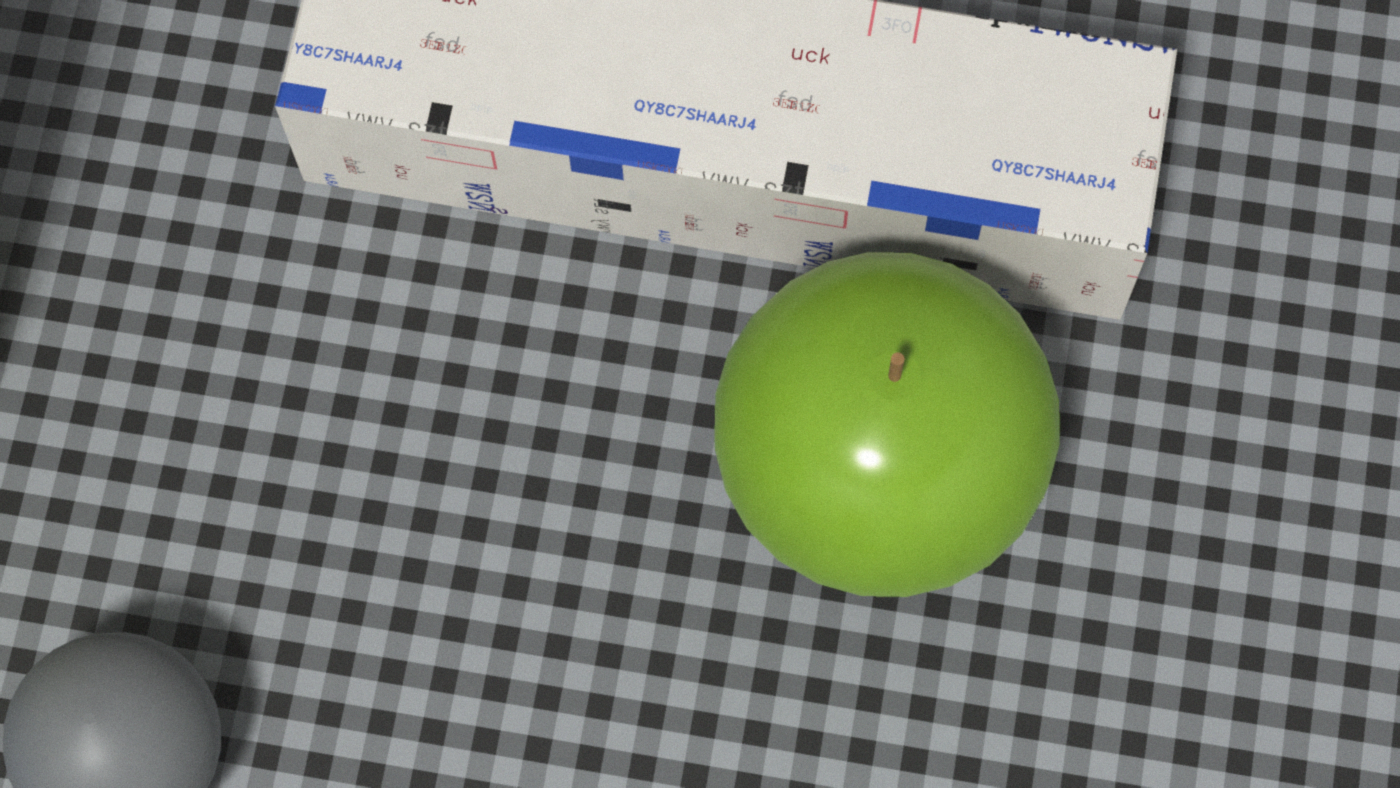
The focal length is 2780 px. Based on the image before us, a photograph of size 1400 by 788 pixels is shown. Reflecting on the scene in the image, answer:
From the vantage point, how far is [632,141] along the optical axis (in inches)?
22.51

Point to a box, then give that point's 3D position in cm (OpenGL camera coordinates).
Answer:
(752, 128), at (1.1, 5.5, -57.2)

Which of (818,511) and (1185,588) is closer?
(818,511)

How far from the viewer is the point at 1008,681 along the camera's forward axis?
22.83 inches

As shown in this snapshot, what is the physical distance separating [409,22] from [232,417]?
0.094 meters

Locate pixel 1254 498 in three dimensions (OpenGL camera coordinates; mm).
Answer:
(118, -22, -591)

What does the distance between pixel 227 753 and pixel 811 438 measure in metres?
0.143

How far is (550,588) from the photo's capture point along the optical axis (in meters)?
0.587

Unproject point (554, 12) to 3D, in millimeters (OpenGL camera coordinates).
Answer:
(-30, 80, -581)

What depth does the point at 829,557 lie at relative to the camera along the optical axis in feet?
1.783

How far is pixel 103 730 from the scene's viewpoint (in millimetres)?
536

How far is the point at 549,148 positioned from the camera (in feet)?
1.876

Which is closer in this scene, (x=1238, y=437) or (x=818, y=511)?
(x=818, y=511)

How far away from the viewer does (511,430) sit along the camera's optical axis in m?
0.598

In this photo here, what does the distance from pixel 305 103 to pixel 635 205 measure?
0.238 feet

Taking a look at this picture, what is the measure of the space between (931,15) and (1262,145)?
0.088 metres

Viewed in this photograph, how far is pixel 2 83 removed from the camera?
0.624m
